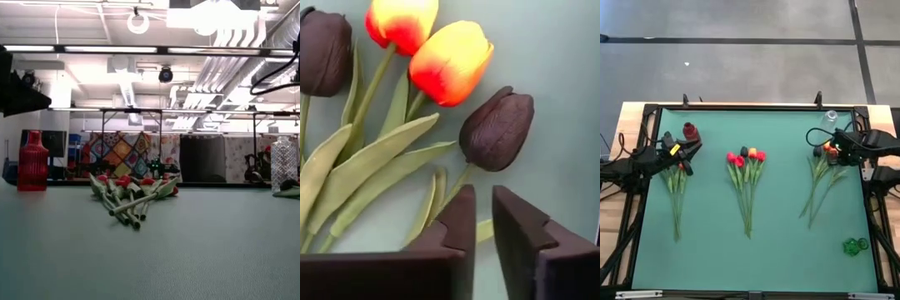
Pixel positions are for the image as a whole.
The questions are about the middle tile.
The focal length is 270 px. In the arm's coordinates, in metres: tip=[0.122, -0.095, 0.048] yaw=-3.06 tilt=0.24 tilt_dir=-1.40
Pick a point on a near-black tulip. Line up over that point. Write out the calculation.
Near-black tulip: pixel (495, 129)
Going straight down, the gripper lands at: (483, 173)
Gap right in the image: about 0.006 m
Gap up in the image: about 0.026 m
Image right, in the arm's axes = (cos(yaw), sin(yaw)) = (cos(-3.06), sin(-3.06)) = (-0.997, -0.082)
Image up, in the arm's axes = (-sin(yaw), cos(yaw)) = (0.082, -0.997)
Move = gap right * image right + gap up * image up = 0.006 * (-0.997, -0.082) + 0.026 * (0.082, -0.997) = (-0.004, -0.026) m
Goal = tip + move = (0.122, -0.095) + (-0.004, -0.026) = (0.118, -0.121) m
Distance to move = sqrt((-0.004)^2 + (-0.026)^2) = 0.026 m
Lined up before the move (within 0.02 m)? 0.026 >= 0.02, so no
